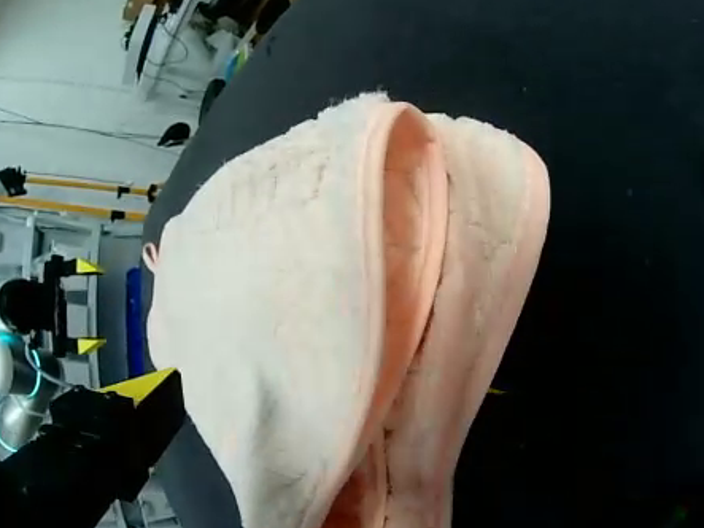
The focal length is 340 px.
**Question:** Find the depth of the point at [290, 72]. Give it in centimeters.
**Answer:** 19.1 cm

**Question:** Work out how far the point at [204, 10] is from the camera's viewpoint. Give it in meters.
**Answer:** 1.985 m

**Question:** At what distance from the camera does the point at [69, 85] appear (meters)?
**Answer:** 1.567 m

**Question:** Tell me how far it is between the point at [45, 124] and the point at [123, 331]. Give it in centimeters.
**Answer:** 166.9 cm

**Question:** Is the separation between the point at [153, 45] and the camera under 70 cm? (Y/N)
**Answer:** N

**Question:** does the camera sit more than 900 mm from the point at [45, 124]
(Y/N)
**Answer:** Y

